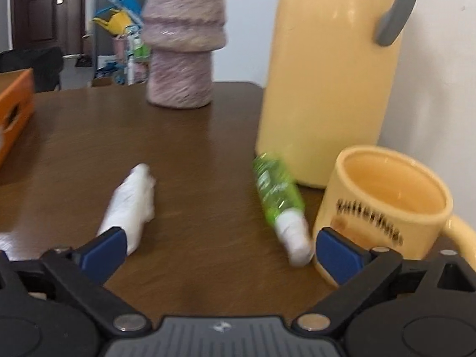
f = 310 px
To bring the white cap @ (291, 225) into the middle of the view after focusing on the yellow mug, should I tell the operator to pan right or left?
Left
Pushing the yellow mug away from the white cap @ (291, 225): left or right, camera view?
Right
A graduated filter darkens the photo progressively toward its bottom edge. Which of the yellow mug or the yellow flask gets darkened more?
The yellow mug
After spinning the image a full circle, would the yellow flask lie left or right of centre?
Right
